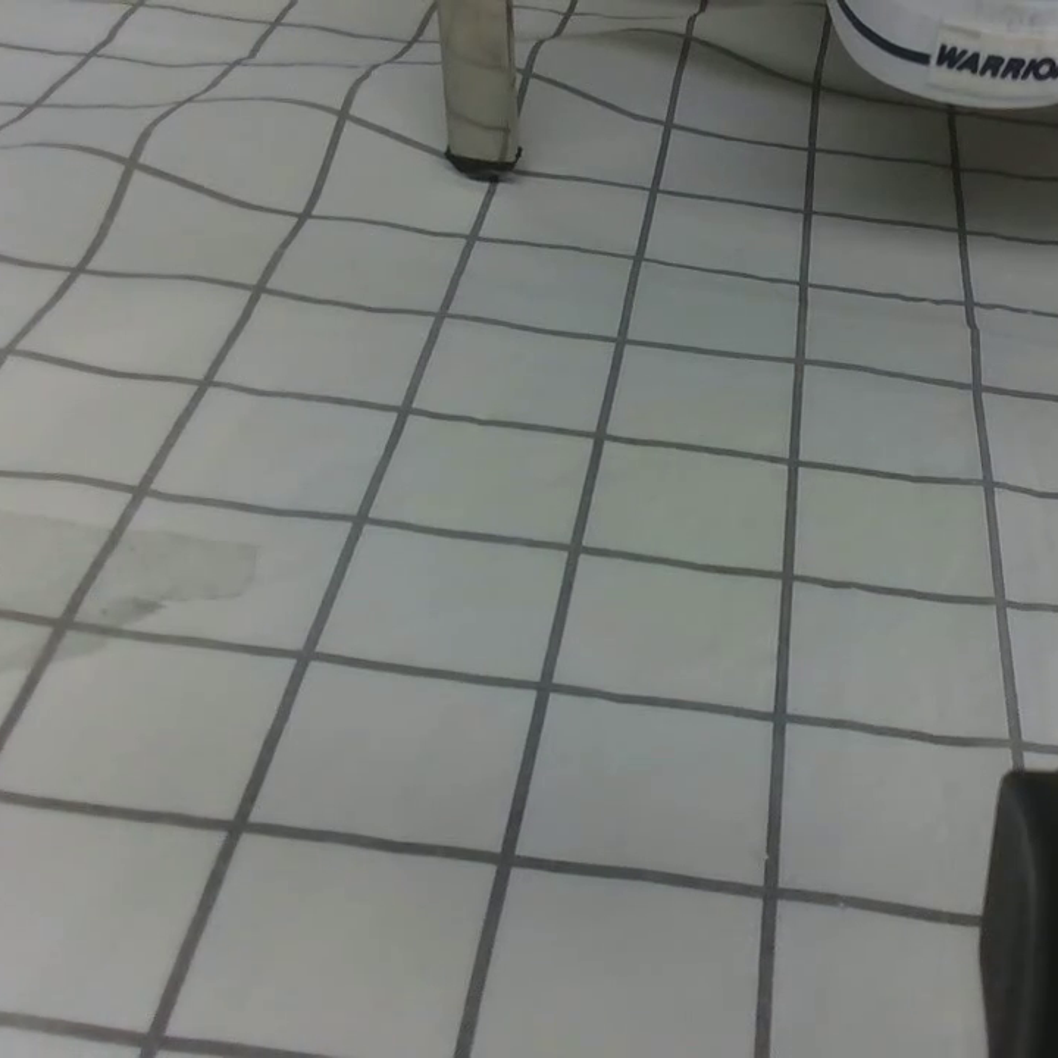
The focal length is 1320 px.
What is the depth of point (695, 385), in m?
0.342
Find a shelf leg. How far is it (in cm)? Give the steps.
Location: (479, 80)
Edge pixels: (444, 91), (518, 87)
Span in the image = sqrt((518 - 444)^2 + (91 - 87)^2) = 74 px
Real span: about 2.1 cm
Depth = focal length * real span / span in the image = 1320 * 2.1 / 74 = 37.5 cm
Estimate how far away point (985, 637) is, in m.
0.286
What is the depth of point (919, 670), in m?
0.278
